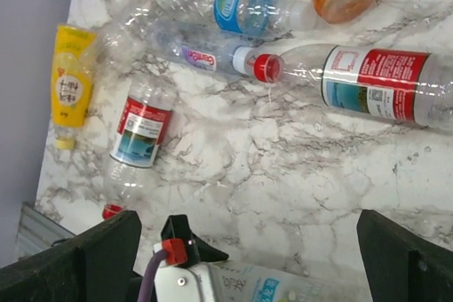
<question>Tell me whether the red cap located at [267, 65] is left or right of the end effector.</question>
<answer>right</answer>
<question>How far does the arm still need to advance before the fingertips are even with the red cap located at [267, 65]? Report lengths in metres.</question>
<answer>~0.283 m</answer>
